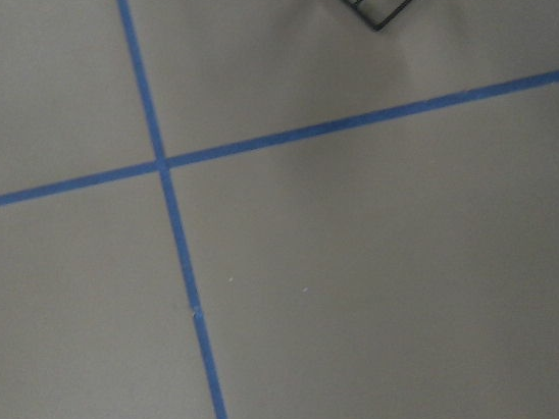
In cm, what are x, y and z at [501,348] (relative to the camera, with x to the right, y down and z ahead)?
(18.5, 11.6, 39.4)

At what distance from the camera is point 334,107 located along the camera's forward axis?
0.395 meters

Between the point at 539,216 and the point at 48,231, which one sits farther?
the point at 48,231

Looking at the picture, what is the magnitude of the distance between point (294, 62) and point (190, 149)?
4.48 inches

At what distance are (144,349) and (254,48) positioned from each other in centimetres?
27.4

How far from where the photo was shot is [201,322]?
40.9cm

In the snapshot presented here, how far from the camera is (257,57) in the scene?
0.397m

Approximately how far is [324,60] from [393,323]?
0.747 ft

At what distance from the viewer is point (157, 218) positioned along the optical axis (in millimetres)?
408

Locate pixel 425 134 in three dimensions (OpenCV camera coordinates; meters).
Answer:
(0.121, -0.062, 0.391)

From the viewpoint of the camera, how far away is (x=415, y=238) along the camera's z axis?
39.5 centimetres

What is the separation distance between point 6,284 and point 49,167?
0.363 ft

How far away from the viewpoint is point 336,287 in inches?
15.77

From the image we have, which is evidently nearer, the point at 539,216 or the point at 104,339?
the point at 539,216

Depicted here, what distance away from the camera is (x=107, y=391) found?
417mm

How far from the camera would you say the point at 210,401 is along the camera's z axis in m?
0.411

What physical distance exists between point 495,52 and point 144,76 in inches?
11.49

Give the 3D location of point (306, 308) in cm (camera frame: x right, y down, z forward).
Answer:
(2.3, 8.4, 40.3)

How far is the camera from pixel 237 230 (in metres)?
0.404

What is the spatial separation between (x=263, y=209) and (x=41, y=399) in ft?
0.851
